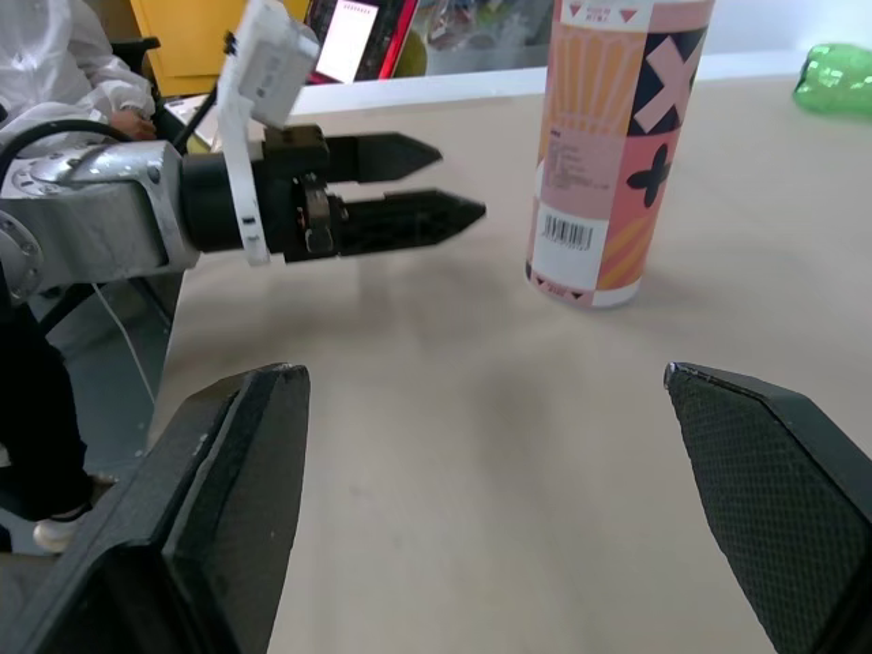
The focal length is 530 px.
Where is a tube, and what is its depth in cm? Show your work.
Position in the image: (619, 150)
Endpoints: (539, 141), (674, 156)
Span in pixels = √((674 − 539)² + (156 − 141)²) = 136 px
Physical span ≈ 6.4 cm
Depth = focal length × physical span ÷ span in pixels = 530 × 6.4 ÷ 136 = 24.9 cm
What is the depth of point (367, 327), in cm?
28.7
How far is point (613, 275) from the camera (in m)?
0.282
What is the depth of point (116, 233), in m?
0.248
